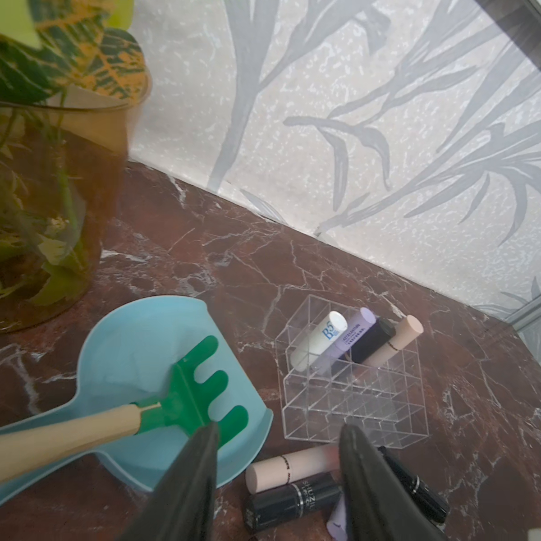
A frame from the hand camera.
[request] How far must the arm move sideways so the gripper is aligned with the organizer @ (335, 404)?
[reply] From here, 5.7 cm to the right.
[request] In the direction the gripper is pointing, how far off is the blue dustpan @ (149, 333)?
[reply] 14.5 cm from the fingertips.
[request] Left/right offset of the blue dustpan @ (149, 333) with respect to the end effector?
[reply] Approximately 11.0 cm to the left.
